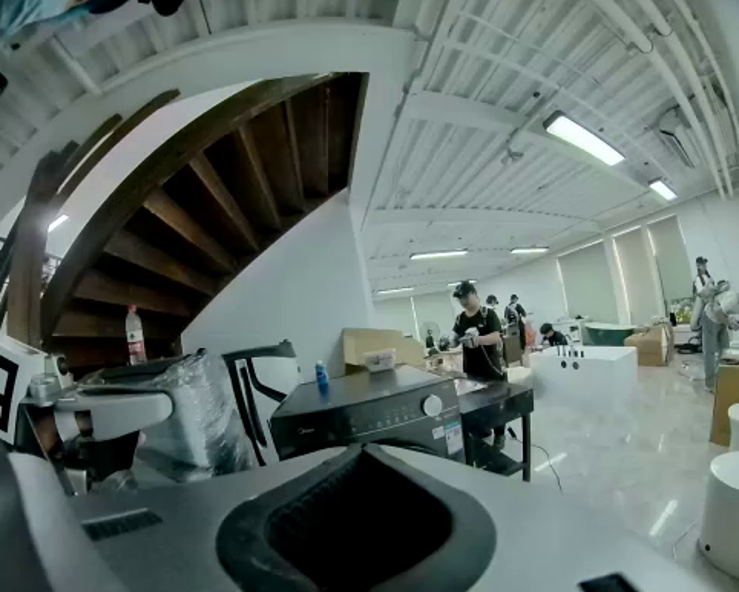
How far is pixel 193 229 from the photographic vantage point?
121.8cm

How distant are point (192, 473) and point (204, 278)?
5.217ft

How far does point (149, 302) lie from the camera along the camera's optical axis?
1.21 meters

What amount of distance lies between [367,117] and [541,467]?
2959mm

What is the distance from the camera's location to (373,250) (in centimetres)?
458.8

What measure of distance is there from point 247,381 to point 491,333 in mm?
1991

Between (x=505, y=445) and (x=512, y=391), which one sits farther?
(x=505, y=445)

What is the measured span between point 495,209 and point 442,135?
7.054 feet

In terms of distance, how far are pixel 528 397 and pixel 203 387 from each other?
165.1 cm

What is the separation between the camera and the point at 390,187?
2.68 metres

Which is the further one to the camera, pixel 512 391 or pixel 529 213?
pixel 529 213

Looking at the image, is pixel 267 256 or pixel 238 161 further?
pixel 267 256

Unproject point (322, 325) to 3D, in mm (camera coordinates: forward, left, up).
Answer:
(2038, 420, -264)

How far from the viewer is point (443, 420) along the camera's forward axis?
25.70 inches

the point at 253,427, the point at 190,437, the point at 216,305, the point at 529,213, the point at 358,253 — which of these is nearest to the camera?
the point at 190,437

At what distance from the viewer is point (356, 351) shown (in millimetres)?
1481

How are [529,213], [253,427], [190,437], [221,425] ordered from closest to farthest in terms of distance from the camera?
1. [190,437]
2. [221,425]
3. [253,427]
4. [529,213]

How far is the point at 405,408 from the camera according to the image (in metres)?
0.64

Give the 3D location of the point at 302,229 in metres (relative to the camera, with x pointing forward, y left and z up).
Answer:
(2.146, 0.625, 0.643)

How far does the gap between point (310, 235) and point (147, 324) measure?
159.4 centimetres

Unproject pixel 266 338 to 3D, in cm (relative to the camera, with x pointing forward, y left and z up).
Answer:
(188.9, 90.6, -35.3)

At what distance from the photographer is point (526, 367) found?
3.45 m

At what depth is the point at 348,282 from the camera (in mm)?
2180
